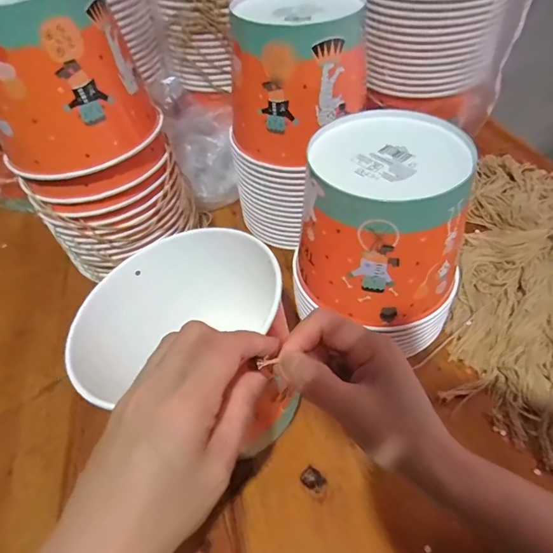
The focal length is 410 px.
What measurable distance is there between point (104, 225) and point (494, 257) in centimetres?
43.4

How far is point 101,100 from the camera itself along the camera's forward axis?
36.9cm

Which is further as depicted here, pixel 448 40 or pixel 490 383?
pixel 448 40

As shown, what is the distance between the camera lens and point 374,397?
0.232 meters

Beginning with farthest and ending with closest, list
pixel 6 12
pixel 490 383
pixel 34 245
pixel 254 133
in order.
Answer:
pixel 34 245
pixel 254 133
pixel 490 383
pixel 6 12

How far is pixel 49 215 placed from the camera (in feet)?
1.414

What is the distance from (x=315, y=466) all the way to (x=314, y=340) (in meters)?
0.162

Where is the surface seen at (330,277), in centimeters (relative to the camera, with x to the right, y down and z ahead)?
(4.7, 0.1, 36.1)

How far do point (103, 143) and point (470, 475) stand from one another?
0.391 metres

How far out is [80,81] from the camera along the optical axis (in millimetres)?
352

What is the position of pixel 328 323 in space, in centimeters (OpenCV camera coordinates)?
(3.2, 2.9, 25.1)

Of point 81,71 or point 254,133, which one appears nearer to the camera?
point 81,71

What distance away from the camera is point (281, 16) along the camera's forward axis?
0.401 meters

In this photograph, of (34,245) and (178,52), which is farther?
(34,245)

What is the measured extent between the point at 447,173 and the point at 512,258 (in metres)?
0.199

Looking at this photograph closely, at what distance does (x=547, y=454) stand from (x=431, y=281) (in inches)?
6.88

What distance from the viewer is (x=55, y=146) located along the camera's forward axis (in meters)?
0.368

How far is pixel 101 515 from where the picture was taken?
0.186 meters

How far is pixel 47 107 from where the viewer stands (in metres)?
0.351

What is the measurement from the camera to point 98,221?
1.426 ft

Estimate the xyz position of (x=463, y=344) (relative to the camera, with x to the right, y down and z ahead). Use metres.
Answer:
(0.189, 0.069, 0.416)

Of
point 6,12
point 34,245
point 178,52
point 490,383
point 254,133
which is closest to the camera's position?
point 6,12

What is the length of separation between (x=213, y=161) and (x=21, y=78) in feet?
0.847
